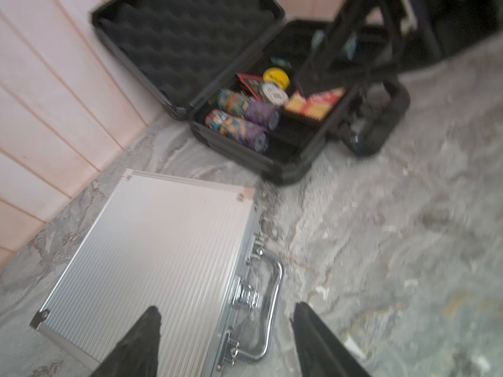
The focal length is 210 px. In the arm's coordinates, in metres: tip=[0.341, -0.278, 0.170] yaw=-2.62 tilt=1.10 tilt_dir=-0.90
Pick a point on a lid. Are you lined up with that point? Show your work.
Lid: at (185, 41)
Going straight down, the gripper lands at: (269, 332)
Error right in the picture ≈ -0.094 m
Error up in the picture ≈ 0.429 m
Picture right, in the arm's axes = (cos(yaw), sin(yaw)) = (cos(-2.62), sin(-2.62)) = (-0.867, -0.498)
Picture up, in the arm's axes = (-sin(yaw), cos(yaw)) = (0.498, -0.867)
Move = error right × picture right + error up × picture up = -0.094 × (-0.867, -0.498) + 0.429 × (0.498, -0.867) = (0.295, -0.325) m
New position = tip + move = (0.341, -0.278) + (0.295, -0.325) = (0.636, -0.603) m
Length of the move = √(0.295² + (-0.325)²) = 0.439 m
Lined up (within 0.02 m)? 0.439 ≥ 0.02, so no
